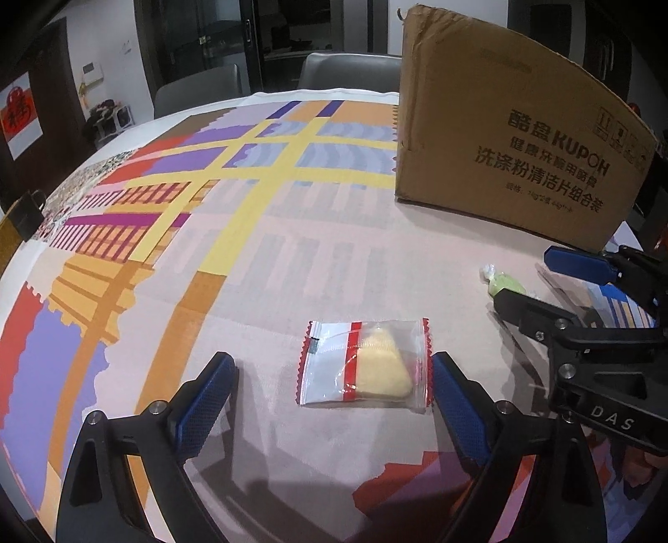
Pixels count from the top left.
Teleop here, how wide is the yellow snack at x=383, y=378 so I can set the jaws? No need to be exact.
Something like 2cm.
Distance of the patterned cloth at x=251, y=223 from the lens? No need to be exact.
Its depth is about 18cm.
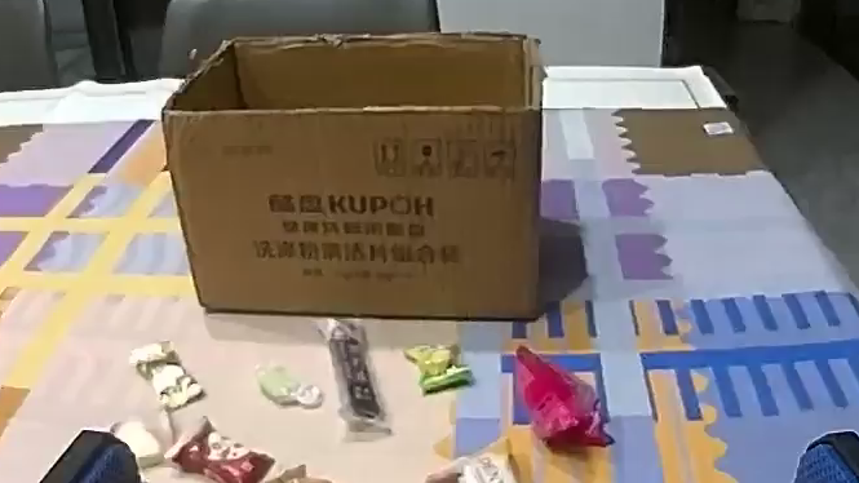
Teleop here, how wide is the brown cardboard box at x=344, y=176 so I can set the jaws? No need to be exact.
Something like 23cm.
Distance of the brown cardboard box at x=344, y=176 from the lens? No need to be exact.
Its depth is about 47cm.
